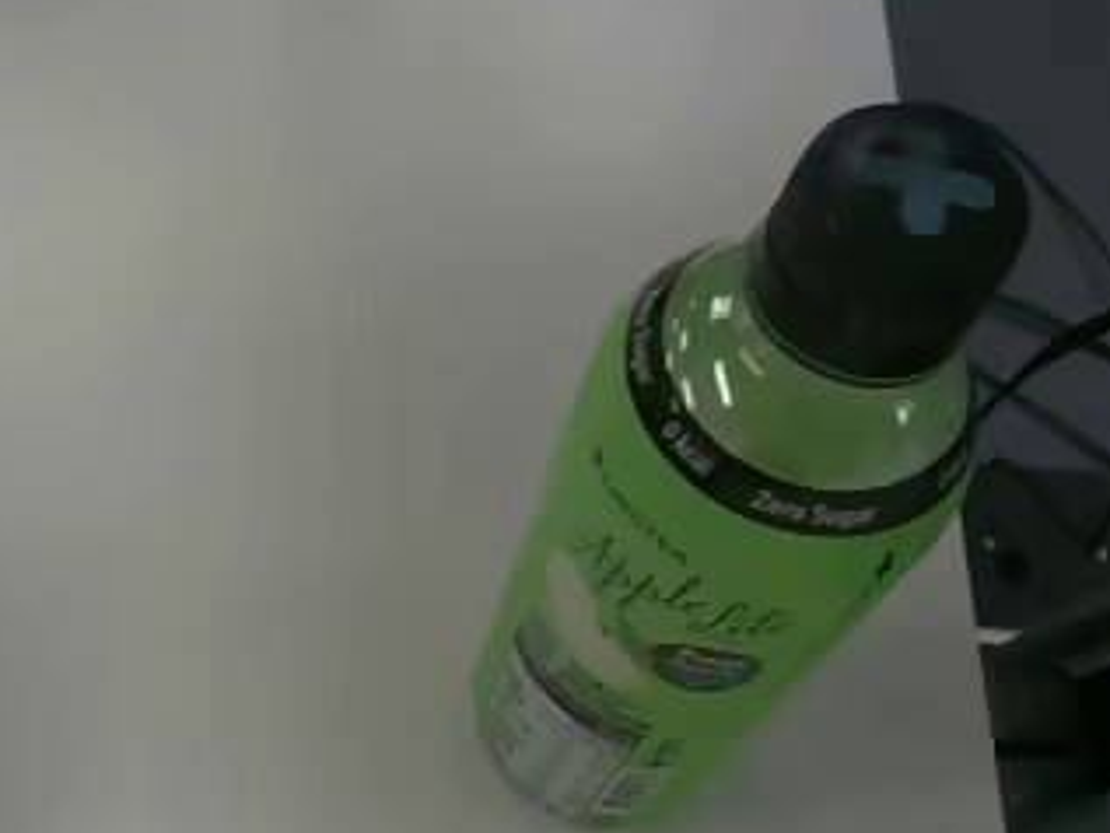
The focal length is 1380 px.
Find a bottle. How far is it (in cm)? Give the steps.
Pixel: (730, 523)
Endpoints: (613, 324), (889, 587)
Span in pixels = √((889 − 613)² + (587 − 324)²) = 381 px
Real span ≈ 6.0 cm
Distance = focal length × real span ÷ span in pixels = 1380 × 6.0 ÷ 381 = 21.7 cm
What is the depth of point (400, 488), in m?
0.389
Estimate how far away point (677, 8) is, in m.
0.487
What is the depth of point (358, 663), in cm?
36.4
